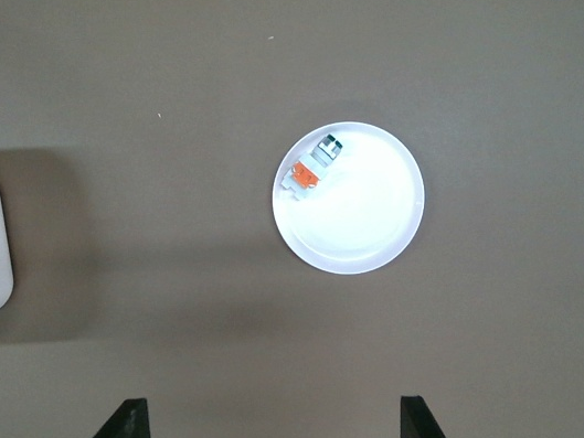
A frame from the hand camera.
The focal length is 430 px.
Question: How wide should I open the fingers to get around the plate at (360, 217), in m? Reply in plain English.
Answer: The real-world width of the plate at (360, 217) is close to 0.185 m.

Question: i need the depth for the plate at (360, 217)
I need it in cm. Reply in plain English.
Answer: The plate at (360, 217) appears at a camera distance of 53.7 cm.

